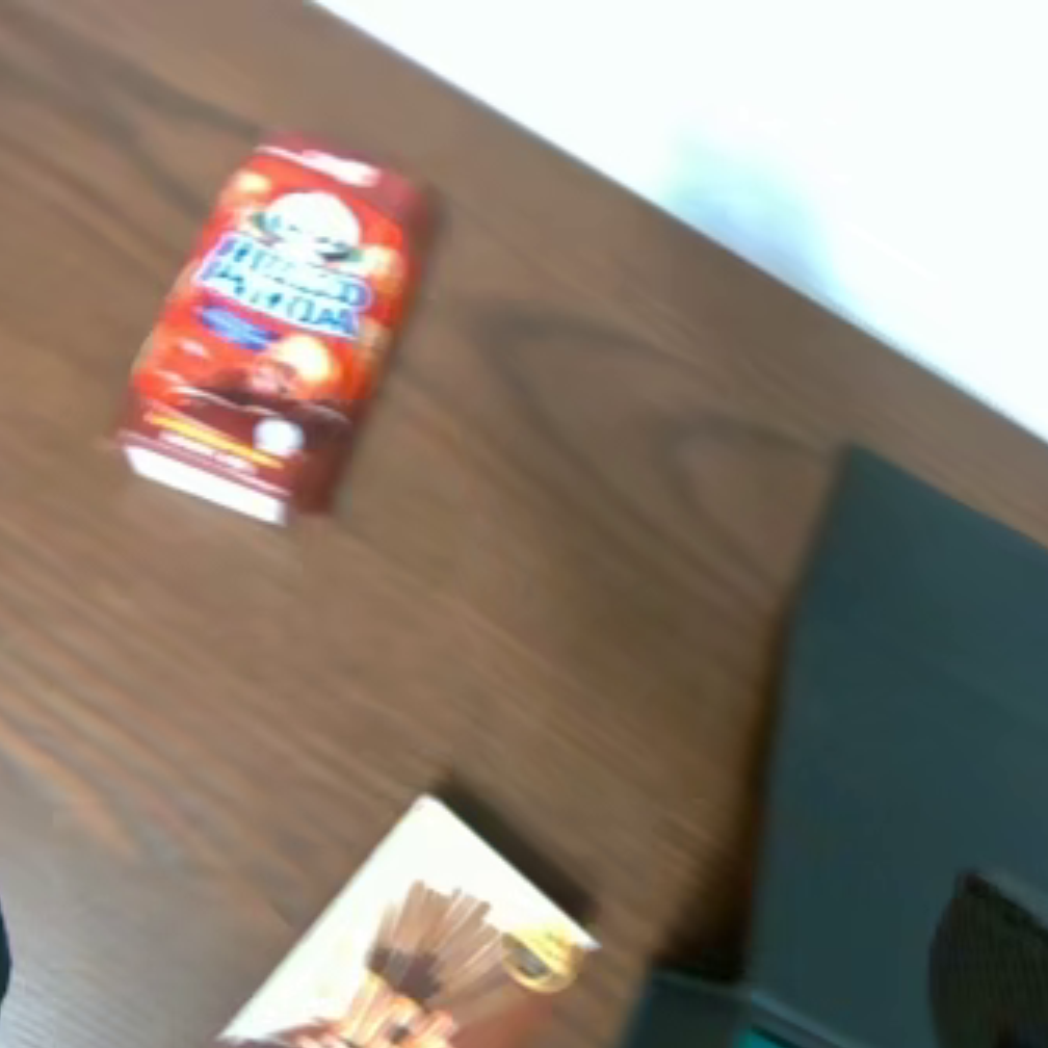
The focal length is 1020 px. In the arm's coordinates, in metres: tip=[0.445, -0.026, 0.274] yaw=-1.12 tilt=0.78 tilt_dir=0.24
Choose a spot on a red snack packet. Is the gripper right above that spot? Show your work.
Red snack packet: at (269, 341)
Where the gripper would land: (290, 883)
Offset right in the image ≈ -0.020 m
Offset up in the image ≈ 0.188 m
Image right, in the arm's axes = (cos(yaw), sin(yaw)) = (cos(-1.12), sin(-1.12)) = (0.436, -0.900)
Image up, in the arm's axes = (-sin(yaw), cos(yaw)) = (0.900, 0.436)
Move = offset right × image right + offset up × image up = -0.020 × (0.436, -0.900) + 0.188 × (0.900, 0.436) = (0.160, 0.100) m
Target = tip + move = (0.445, -0.026) + (0.160, 0.100) = (0.605, 0.074) m
Length of the move = √(0.160² + 0.100²) = 0.189 m
Lined up (within 0.02 m)? 0.189 ≥ 0.02, so no
